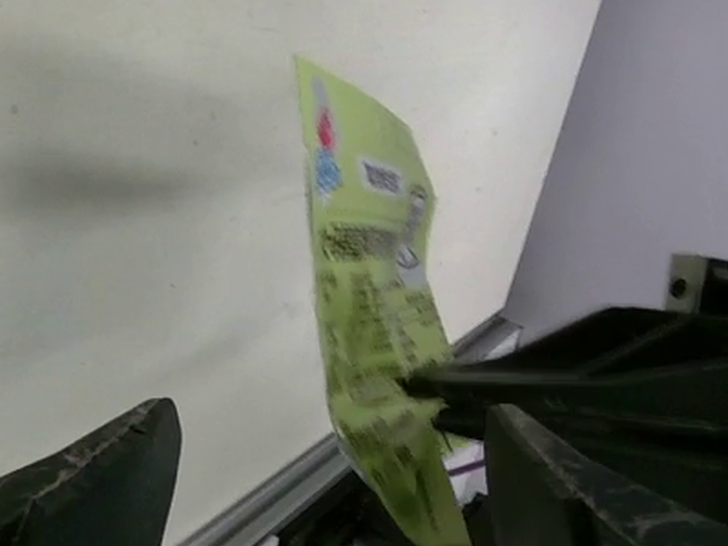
From the point at x=66, y=335 to the sachet at x=376, y=315 it is 10.7 centimeters.
From the point at x=672, y=369 to the point at x=573, y=218 it is 52.1 centimeters.
From the point at x=276, y=298 to the point at x=92, y=532 it is 21.0 centimeters.
From the point at x=650, y=101 to the point at x=205, y=265 it is 47.1 centimeters.
